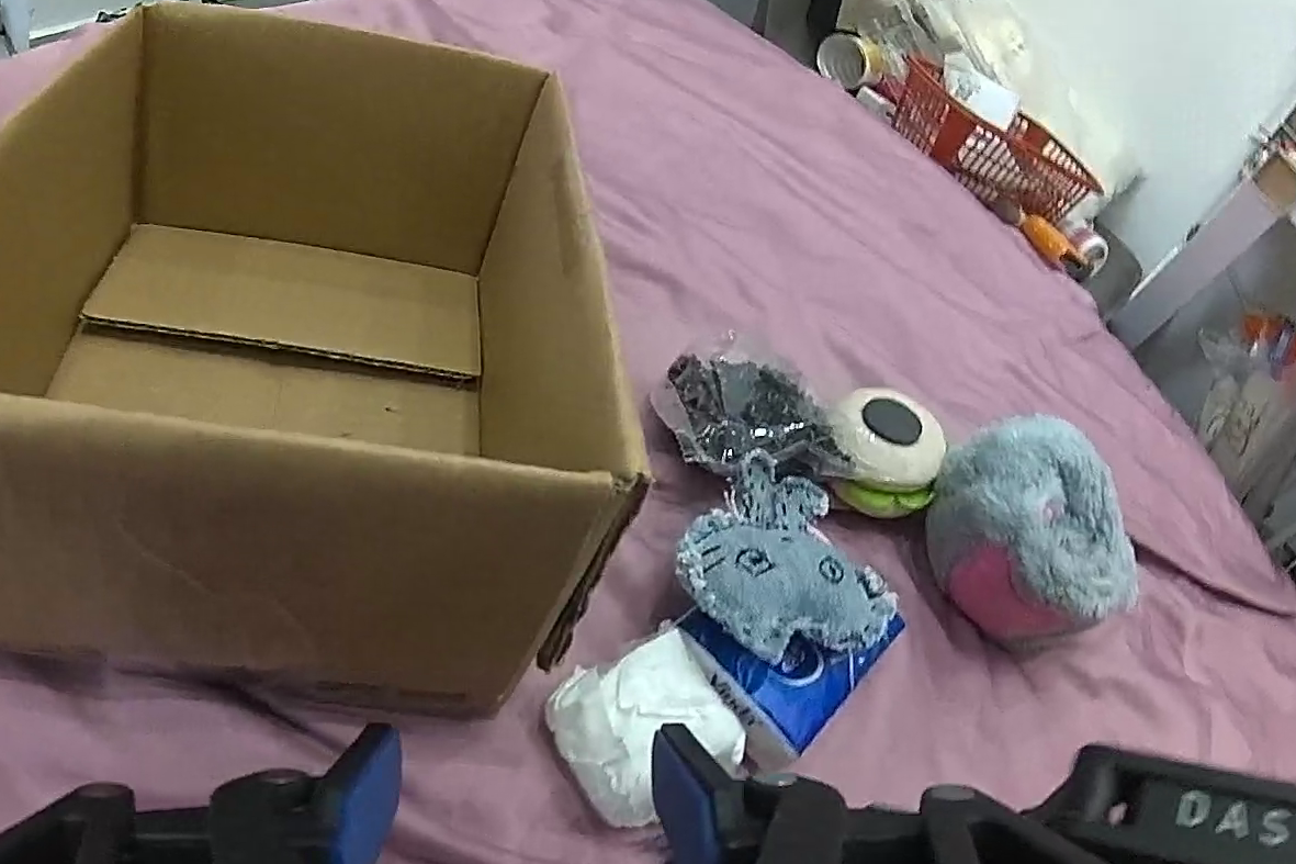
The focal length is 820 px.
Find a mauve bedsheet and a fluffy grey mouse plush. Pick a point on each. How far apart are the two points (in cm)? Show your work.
Mauve bedsheet: pixel (701, 128), depth ≈ 43.2 cm
Fluffy grey mouse plush: pixel (756, 564), depth ≈ 20.8 cm
Difference across the image ≈ 25.6 cm
Depth difference = 43.2 - 20.8 = 22.4 cm
Straight-line distance = √(difference across the image² + depth difference²) = √(25.6² + 22.4²) = 34.0 cm
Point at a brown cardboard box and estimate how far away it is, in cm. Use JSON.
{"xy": [274, 386], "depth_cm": 24.0}
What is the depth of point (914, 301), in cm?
39.1
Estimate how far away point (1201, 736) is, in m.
0.28
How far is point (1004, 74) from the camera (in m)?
0.65
